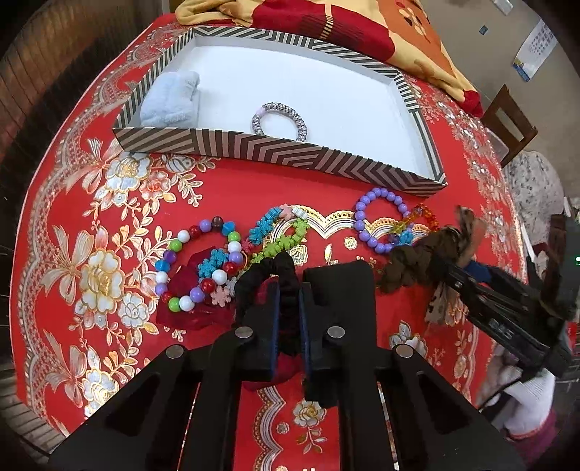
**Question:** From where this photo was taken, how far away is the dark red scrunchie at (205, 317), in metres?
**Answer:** 0.131 metres

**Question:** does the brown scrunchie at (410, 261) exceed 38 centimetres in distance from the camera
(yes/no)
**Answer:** No

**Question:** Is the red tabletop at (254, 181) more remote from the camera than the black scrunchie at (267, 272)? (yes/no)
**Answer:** Yes

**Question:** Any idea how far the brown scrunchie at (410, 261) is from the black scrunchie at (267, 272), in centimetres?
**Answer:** 11.3 centimetres

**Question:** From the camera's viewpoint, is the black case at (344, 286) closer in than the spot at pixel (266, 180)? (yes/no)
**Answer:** Yes

